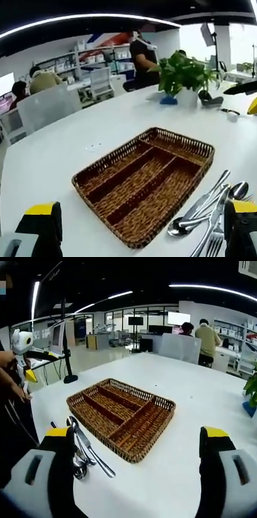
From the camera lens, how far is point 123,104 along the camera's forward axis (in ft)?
3.438

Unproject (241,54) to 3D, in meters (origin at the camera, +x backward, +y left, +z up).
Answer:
(-3.063, -3.369, 2.397)

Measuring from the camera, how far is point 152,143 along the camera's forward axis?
1.739ft

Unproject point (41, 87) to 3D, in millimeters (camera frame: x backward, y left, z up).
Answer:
(-1921, 1354, 656)

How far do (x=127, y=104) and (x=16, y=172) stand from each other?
81.9 centimetres

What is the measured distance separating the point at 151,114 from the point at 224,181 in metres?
0.538

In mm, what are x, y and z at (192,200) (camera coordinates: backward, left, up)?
(-293, -150, -169)

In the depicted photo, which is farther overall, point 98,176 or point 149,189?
point 98,176

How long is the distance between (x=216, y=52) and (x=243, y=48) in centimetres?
278.0

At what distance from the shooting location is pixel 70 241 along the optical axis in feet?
0.776

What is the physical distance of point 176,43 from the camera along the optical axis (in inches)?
192.30

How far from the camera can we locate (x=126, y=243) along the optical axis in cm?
20.8

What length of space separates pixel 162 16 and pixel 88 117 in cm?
514.0

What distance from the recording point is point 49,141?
713 millimetres

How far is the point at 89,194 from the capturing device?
1.053 feet

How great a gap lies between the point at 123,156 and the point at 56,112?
827 millimetres

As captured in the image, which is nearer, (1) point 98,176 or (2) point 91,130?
(1) point 98,176

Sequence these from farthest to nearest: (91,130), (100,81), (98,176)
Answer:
(100,81)
(91,130)
(98,176)

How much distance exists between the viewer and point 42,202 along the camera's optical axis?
1.140 ft

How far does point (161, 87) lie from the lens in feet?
2.614

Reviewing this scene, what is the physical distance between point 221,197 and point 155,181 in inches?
6.82

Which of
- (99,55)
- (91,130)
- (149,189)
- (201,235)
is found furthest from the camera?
(99,55)

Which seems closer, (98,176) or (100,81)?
(98,176)
